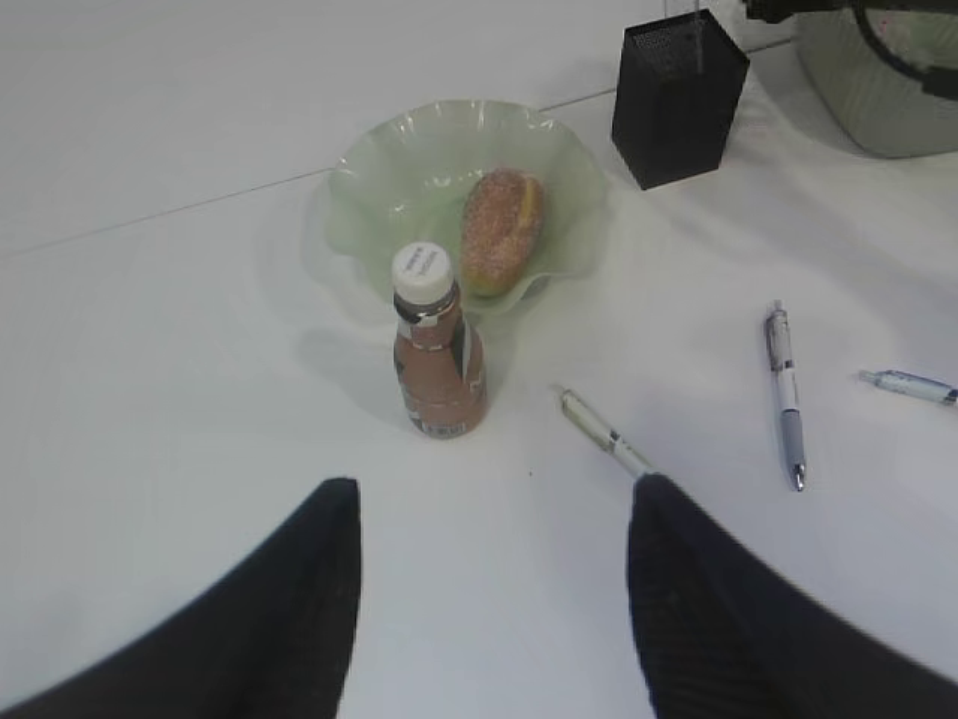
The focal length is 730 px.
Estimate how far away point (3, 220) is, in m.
0.658
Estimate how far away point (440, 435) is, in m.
0.504
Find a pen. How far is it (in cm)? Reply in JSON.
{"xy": [606, 435], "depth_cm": 50.0}
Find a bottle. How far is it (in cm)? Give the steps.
Pixel: (437, 361)
Opposite edges: (394, 344), (478, 334)
Span in pixels = √((478 − 394)² + (344 − 334)²) = 85 px
Real span ≈ 5.1 cm
Distance = focal length × real span / span in pixels = 730 × 5.1 / 85 = 43.8 cm
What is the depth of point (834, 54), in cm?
62.3
